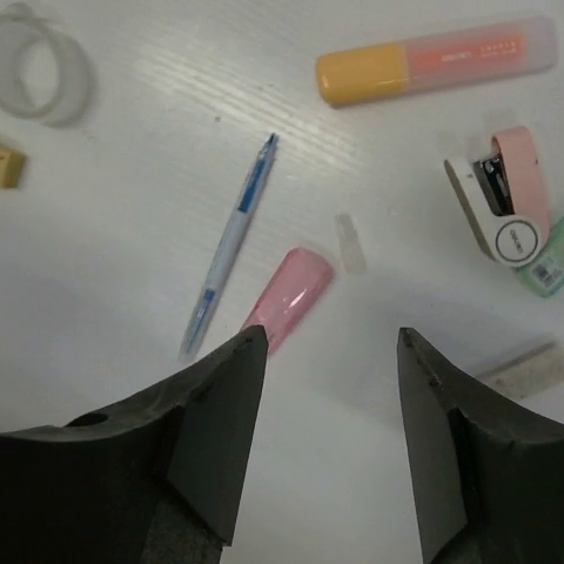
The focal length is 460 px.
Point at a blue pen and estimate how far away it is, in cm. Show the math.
Pixel: (236, 228)
Opposite edges: (183, 361), (274, 134)
Apparent span = sqrt((274 - 183)^2 + (361 - 134)^2) = 245 px
Real span: about 14.6 cm
Depth = focal length * real span / apparent span = 460 * 14.6 / 245 = 27.4 cm
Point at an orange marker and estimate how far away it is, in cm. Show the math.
Pixel: (518, 46)
Opposite edges: (319, 83), (556, 39)
Apparent span = sqrt((556 - 319)^2 + (83 - 39)^2) = 241 px
Real span: about 12.0 cm
Depth = focal length * real span / apparent span = 460 * 12.0 / 241 = 22.9 cm
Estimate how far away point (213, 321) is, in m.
0.276
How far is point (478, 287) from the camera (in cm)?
26.0
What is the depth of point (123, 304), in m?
0.278
